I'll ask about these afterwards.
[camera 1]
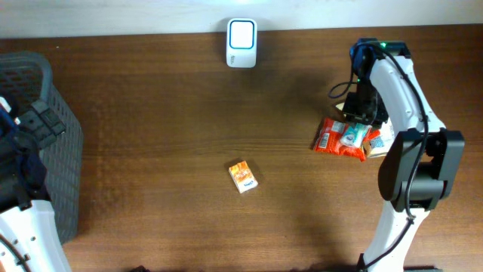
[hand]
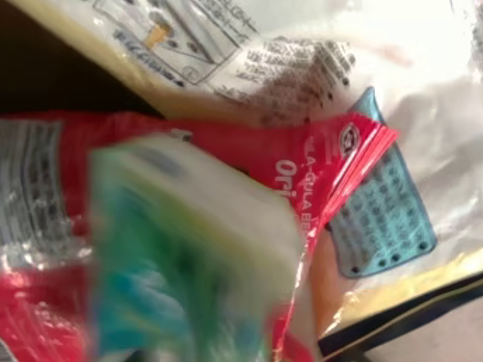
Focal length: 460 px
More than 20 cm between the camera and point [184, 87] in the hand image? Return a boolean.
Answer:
False
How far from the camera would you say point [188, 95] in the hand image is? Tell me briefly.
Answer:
Approximately 12.1 cm.
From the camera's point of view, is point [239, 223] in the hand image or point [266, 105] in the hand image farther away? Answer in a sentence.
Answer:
Point [266, 105] in the hand image is the farther one.
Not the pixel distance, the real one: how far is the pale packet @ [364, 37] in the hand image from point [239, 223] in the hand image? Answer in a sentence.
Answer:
My estimate is 5.6 cm.
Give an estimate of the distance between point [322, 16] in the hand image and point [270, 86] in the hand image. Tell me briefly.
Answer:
Best guess: 2.1 cm.
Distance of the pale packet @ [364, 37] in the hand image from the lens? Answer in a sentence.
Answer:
Its depth is about 11.1 cm.
